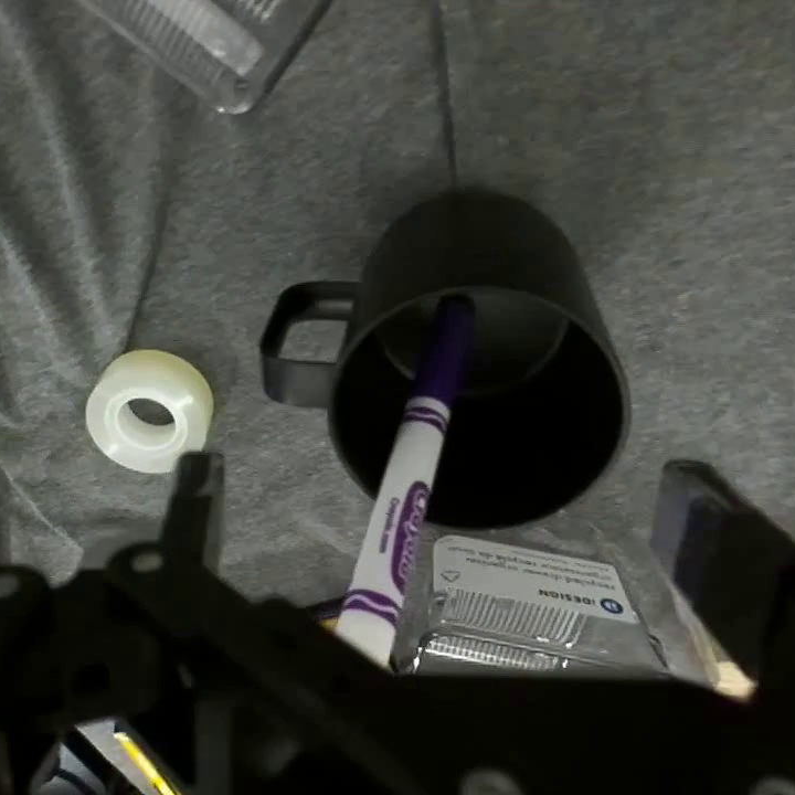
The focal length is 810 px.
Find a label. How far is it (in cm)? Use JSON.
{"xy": [480, 566], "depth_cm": 35.5}
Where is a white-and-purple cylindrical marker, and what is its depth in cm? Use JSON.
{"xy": [368, 619], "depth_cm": 21.5}
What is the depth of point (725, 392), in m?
0.334
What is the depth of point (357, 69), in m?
0.288
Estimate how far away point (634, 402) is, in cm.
34.1
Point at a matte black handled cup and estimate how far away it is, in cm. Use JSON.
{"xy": [540, 421], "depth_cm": 27.9}
